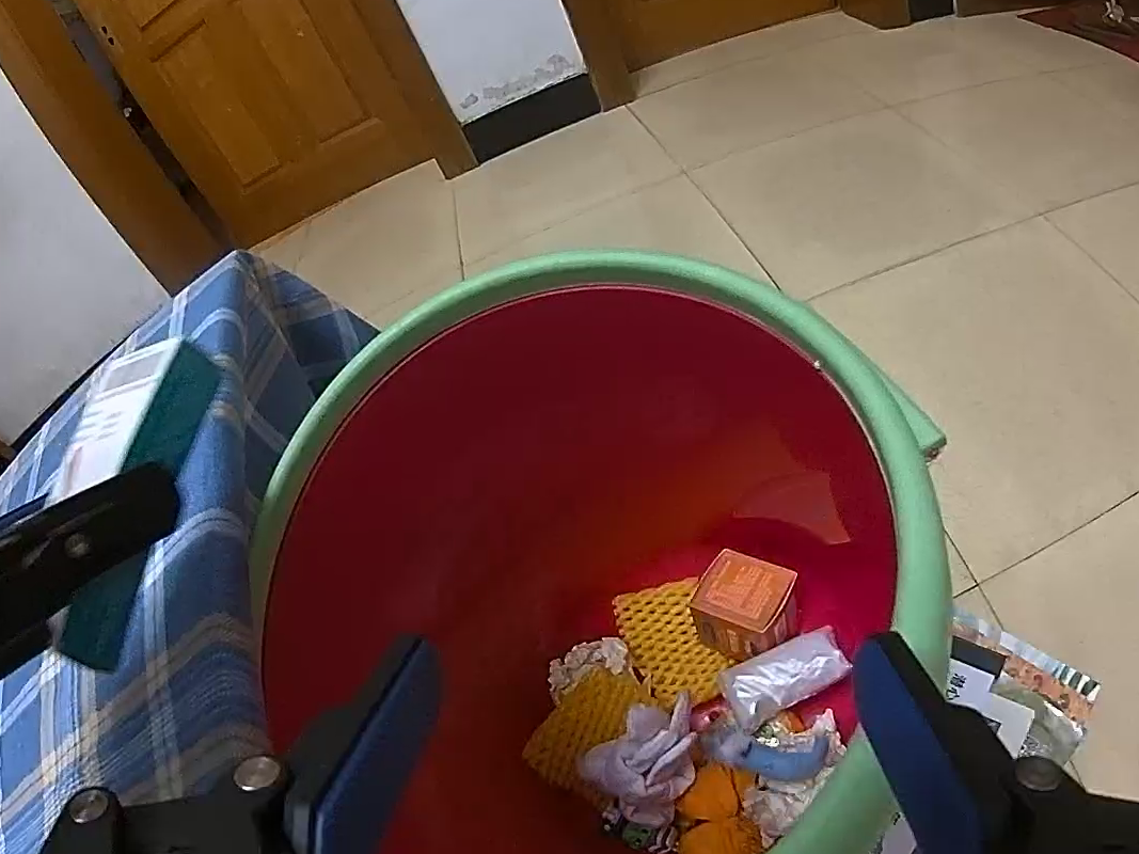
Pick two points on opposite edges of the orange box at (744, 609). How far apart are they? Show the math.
Physical size: about 5.8 cm
Endpoints: (693, 592), (793, 626)
Size in the image = sqrt((793 - 693)^2 + (626 - 592)^2) = 106 px
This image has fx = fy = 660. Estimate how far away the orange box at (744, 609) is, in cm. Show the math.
Distance = focal length * physical size / size in the image = 660 * 5.8 / 106 = 36.1 cm
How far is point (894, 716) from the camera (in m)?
0.09
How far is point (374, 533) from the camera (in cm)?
27.1
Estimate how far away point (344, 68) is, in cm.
140.8
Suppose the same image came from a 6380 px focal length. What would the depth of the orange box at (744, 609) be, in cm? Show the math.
Distance = focal length * physical size / size in the image = 6380 * 5.8 / 106 = 349.1 cm
